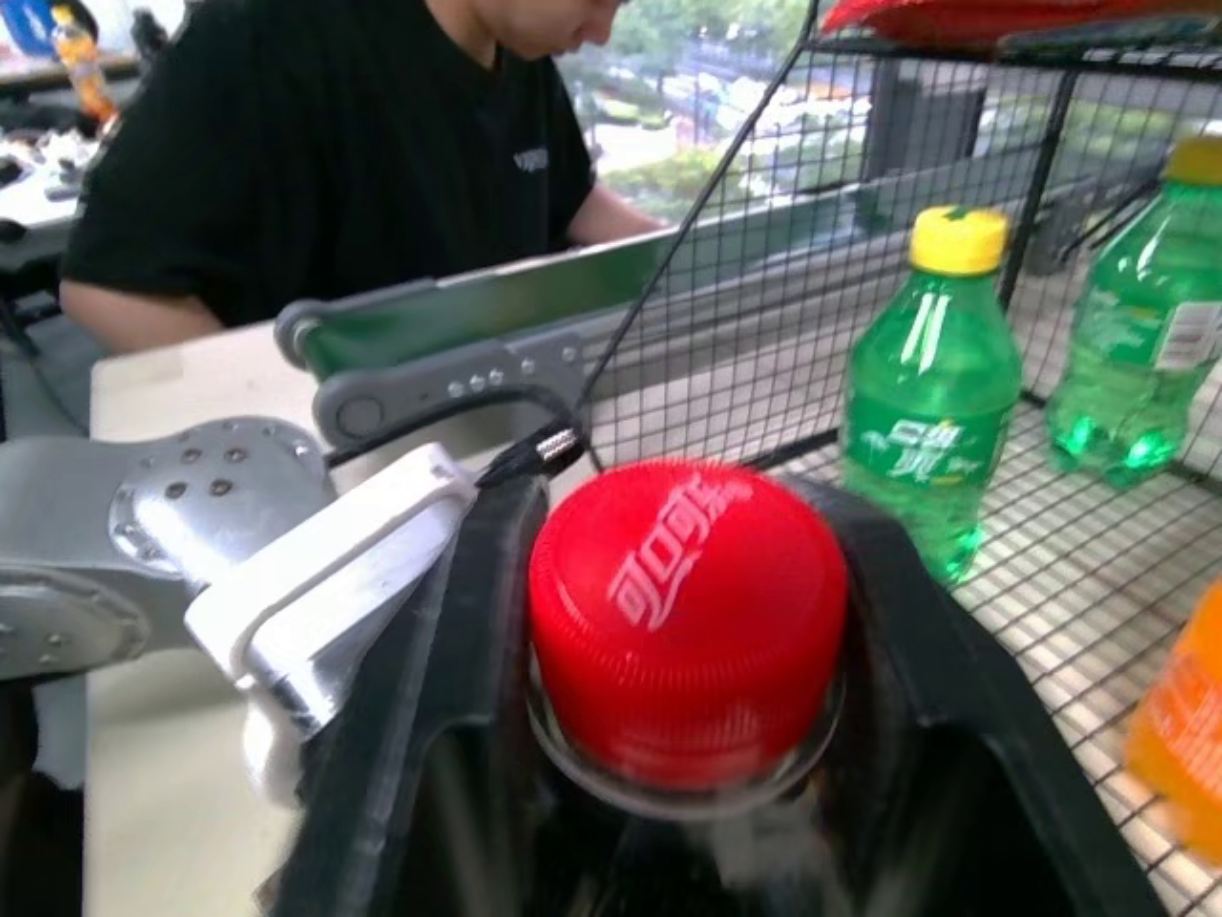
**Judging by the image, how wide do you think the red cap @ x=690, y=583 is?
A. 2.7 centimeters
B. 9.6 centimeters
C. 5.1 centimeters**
A. 2.7 centimeters

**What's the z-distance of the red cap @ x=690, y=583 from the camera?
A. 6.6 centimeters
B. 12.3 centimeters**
A. 6.6 centimeters

